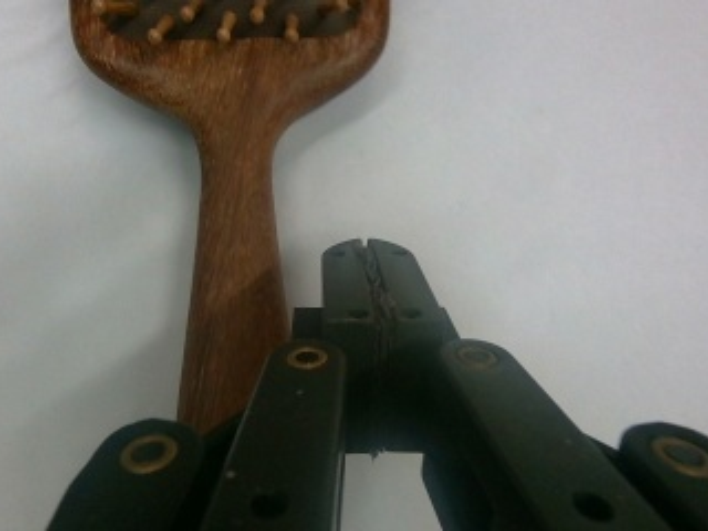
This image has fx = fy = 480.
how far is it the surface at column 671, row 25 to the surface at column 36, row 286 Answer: 19.5 cm.
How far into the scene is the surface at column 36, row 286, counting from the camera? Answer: 11.6 cm.
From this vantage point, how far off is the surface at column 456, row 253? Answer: 13.2 cm.
